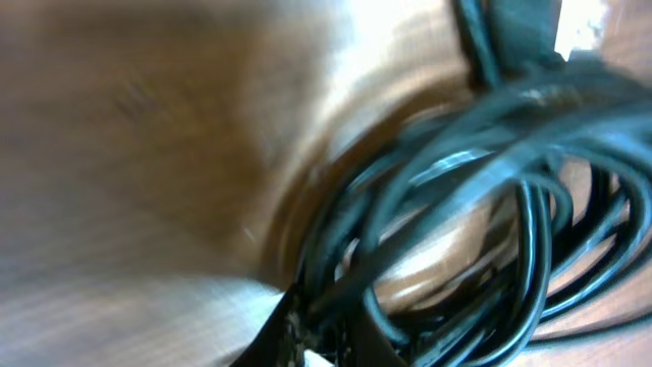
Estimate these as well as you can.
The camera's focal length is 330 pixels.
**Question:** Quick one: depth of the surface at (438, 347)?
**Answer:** Approximately 13.1 cm

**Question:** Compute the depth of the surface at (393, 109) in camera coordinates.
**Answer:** Approximately 8.5 cm

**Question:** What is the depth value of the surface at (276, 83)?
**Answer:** Approximately 7.4 cm

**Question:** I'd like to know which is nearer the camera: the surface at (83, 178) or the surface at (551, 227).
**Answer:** The surface at (83, 178)

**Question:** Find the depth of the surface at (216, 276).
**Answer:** Approximately 9.1 cm

